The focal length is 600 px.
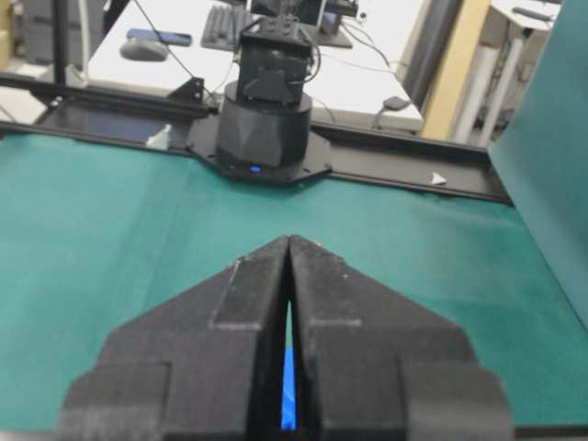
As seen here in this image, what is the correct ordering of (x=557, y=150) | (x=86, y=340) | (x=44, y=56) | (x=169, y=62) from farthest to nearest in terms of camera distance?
(x=44, y=56) > (x=169, y=62) > (x=557, y=150) > (x=86, y=340)

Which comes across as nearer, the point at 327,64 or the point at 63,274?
the point at 63,274

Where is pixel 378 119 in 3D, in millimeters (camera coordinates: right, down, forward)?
(177, -218, 1189)

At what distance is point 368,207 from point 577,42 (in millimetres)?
304

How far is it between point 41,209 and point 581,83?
621 mm

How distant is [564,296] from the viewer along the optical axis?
0.662m

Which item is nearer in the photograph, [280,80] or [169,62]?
[280,80]

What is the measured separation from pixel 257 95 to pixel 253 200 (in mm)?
130

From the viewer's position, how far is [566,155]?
69.2 cm

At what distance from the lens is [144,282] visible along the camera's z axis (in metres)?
0.590

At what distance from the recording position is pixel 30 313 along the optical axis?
1.758 ft

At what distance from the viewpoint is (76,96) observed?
983mm

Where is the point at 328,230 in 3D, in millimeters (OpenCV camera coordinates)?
(46, 1, 716)

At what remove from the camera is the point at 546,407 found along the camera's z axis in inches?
20.17

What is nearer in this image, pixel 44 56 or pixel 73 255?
pixel 73 255

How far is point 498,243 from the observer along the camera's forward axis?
74.3cm

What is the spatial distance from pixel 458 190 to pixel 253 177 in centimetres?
29.8

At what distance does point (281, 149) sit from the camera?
30.74 inches

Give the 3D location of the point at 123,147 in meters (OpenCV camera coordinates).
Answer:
(-0.235, -0.116, 0.843)

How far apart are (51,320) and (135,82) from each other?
2.249 ft

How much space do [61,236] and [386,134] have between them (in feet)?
1.805

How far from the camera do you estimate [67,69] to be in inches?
38.75

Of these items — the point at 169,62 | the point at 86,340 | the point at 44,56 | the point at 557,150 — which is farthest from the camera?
the point at 44,56
